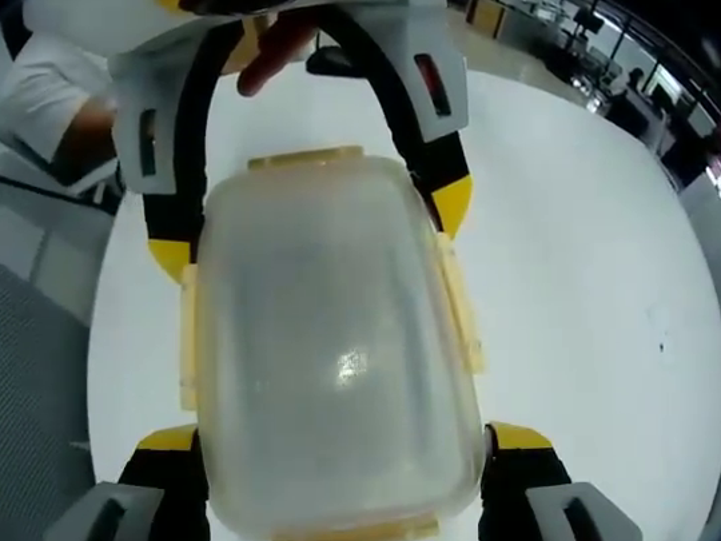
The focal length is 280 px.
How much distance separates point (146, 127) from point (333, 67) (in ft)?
1.117

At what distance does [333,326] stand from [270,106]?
0.281 meters

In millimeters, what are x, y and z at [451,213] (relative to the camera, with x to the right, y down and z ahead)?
(42, -26, 122)

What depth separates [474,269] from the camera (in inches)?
7.89

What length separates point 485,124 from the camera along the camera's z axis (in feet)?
0.969

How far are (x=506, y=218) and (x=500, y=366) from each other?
13.0cm

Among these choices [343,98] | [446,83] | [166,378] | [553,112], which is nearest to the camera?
[446,83]

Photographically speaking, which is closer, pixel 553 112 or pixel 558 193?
pixel 558 193

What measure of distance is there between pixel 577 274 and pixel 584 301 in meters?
0.026

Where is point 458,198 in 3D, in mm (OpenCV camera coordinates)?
(43, -32, 117)

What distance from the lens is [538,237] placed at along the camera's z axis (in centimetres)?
22.2

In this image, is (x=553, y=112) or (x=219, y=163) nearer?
(x=219, y=163)

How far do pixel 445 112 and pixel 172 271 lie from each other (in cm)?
13.5

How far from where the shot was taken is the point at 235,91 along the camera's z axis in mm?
304

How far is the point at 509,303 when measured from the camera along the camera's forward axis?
190 millimetres

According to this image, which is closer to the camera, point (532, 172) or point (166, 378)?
point (166, 378)

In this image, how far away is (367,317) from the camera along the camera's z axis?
144mm

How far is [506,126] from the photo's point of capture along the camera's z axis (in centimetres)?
30.3

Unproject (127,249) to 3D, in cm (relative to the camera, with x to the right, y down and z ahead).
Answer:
(-20.8, -2.5, 19.0)

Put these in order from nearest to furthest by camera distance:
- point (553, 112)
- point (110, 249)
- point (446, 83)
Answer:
point (446, 83)
point (110, 249)
point (553, 112)

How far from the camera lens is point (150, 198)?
0.085m

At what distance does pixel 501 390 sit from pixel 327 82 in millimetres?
388

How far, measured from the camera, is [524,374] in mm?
167
